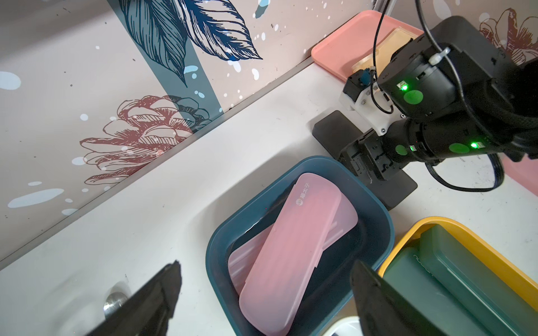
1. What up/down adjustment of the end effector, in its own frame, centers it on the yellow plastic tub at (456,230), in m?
0.100 down
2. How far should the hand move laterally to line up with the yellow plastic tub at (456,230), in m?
0.256 to the right
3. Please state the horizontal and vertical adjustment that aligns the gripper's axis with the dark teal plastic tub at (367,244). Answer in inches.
6.3 to the right / 5.9 down
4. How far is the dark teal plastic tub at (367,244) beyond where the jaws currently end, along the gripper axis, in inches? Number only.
5.9
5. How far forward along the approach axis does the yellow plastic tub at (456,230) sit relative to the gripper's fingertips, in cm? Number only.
12.5
